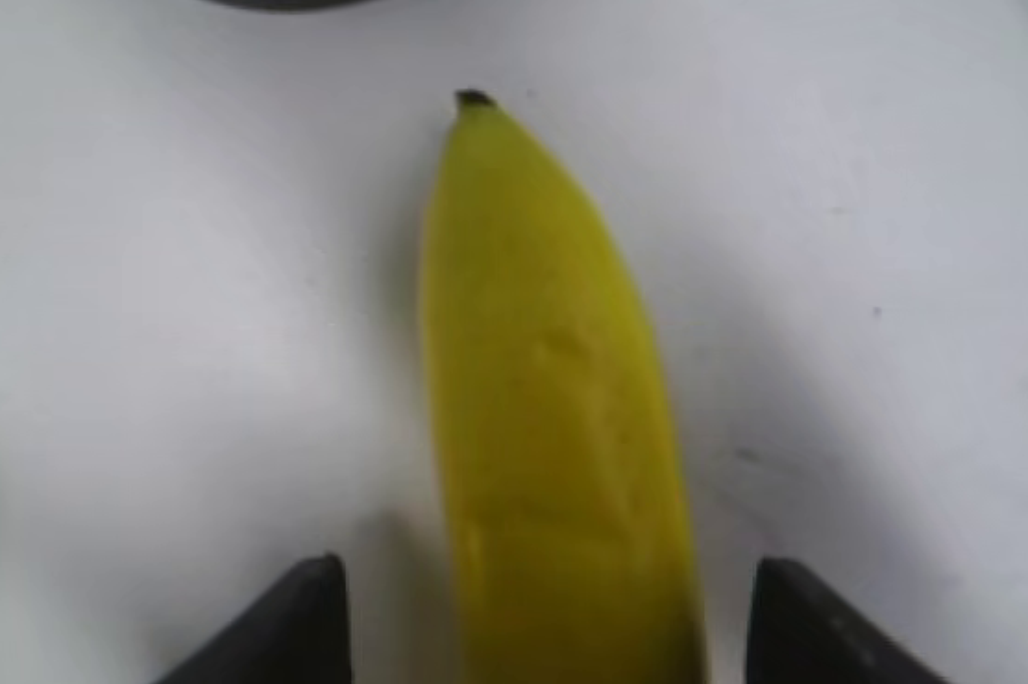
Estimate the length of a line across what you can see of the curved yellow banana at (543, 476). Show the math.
Actual span ≈ 3.1 cm
Endpoints: (443, 485), (681, 466)
Apparent span = √((681 − 443)² + (485 − 466)²) = 239 px
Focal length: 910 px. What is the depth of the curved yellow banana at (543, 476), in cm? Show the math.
Distance from the camera = focal length × actual span / apparent span = 910 × 3.1 / 239 = 11.8 cm
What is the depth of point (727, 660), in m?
0.15
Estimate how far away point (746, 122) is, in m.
0.14
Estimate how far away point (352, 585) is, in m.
0.14
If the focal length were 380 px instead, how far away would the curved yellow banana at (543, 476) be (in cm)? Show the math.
Distance from the camera = focal length × actual span / apparent span = 380 × 3.1 / 239 = 4.9 cm
